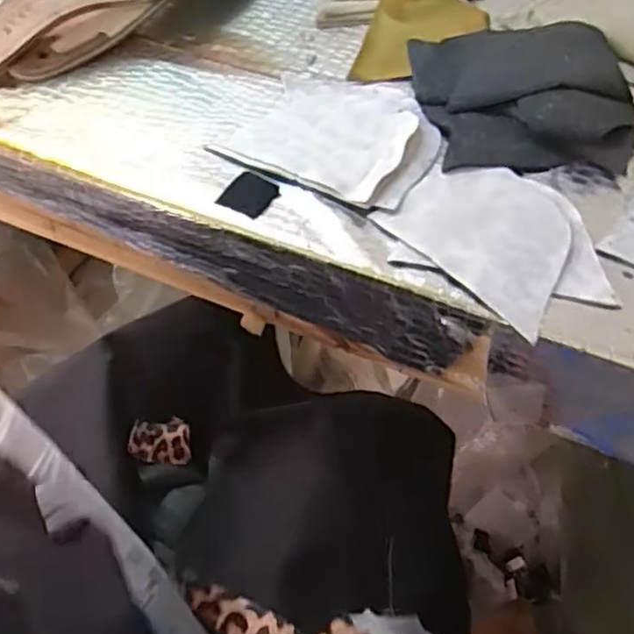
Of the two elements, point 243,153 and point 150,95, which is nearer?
point 243,153

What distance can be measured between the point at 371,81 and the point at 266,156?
10.5cm

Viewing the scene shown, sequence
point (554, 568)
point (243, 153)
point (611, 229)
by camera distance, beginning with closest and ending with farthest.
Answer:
point (611, 229), point (243, 153), point (554, 568)

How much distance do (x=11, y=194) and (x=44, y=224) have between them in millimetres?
29

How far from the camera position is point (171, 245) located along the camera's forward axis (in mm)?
440

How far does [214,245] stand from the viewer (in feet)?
1.384

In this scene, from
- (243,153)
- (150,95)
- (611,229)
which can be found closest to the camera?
(611,229)

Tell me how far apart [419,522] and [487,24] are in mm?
366

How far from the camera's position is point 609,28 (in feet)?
1.587

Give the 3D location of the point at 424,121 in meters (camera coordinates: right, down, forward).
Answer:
(0.070, -0.127, 0.444)

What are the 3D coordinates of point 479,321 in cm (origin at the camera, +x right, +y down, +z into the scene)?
(8.6, 0.2, 36.3)

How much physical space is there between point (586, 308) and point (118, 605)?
29.8 centimetres

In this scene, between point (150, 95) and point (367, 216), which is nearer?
point (367, 216)

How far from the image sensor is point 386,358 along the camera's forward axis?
0.425m

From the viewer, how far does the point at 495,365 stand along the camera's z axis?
386mm

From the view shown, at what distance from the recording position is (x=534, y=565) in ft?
3.255

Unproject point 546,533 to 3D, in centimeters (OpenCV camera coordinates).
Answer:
(34.3, 32.3, 100.9)

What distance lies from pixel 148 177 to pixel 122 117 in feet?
0.217

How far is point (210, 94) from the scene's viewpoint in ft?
1.583

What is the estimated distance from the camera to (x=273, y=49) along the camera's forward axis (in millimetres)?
510

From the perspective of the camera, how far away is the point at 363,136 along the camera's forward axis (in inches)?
17.22

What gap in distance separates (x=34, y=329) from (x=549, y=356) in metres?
0.887

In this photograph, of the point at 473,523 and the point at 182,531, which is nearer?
the point at 182,531
